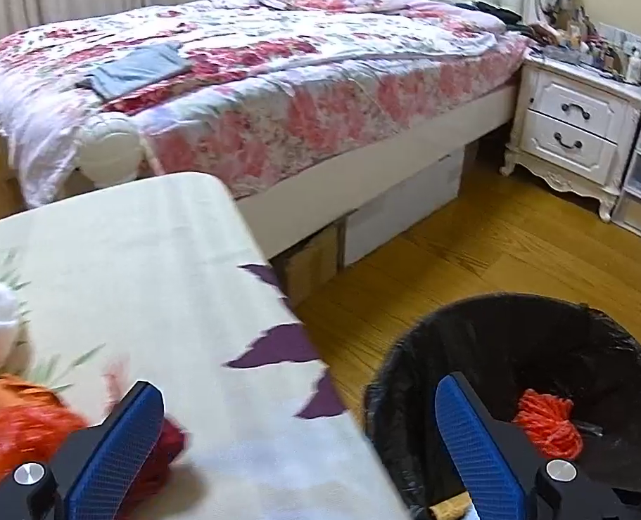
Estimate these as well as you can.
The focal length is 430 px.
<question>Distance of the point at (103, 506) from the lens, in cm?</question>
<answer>approx. 7.5 cm</answer>
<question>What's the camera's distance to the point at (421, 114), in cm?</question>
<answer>approx. 110.0 cm</answer>
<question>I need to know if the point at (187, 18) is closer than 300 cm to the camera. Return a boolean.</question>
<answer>true</answer>
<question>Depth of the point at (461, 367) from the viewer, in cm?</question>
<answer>approx. 33.8 cm</answer>
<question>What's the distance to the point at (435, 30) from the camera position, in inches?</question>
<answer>approx. 49.6 in</answer>
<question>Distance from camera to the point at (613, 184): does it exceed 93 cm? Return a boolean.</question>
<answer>true</answer>
